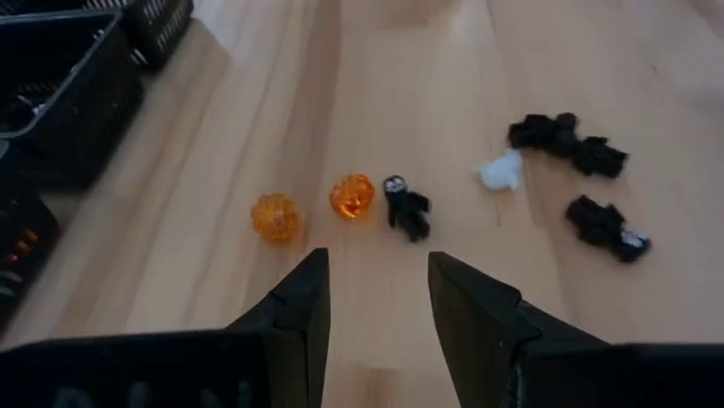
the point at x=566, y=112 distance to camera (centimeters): 19.2
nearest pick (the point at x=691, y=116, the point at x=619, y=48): point at x=691, y=116
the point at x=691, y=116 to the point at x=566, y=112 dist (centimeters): 6.9
